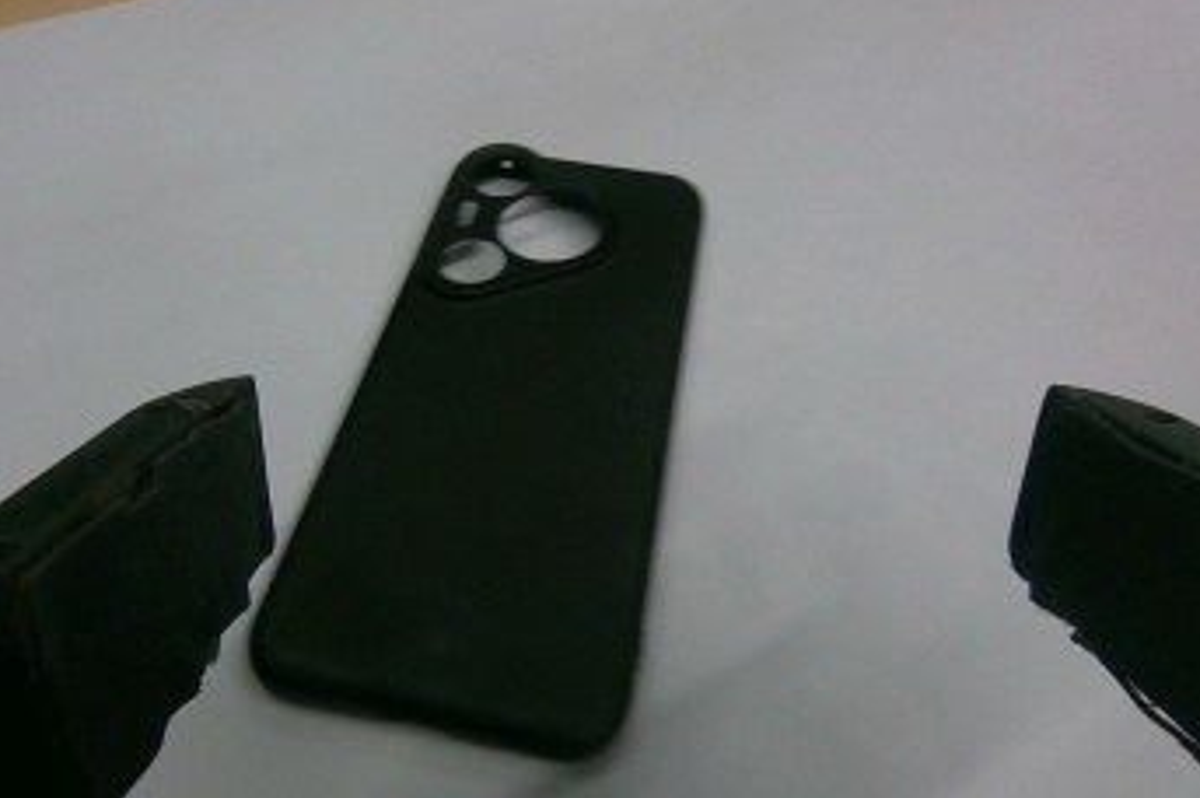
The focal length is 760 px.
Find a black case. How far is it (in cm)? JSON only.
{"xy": [505, 435], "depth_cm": 17.6}
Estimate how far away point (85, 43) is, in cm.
28.7
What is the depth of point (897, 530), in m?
0.17
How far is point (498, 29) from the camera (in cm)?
29.6
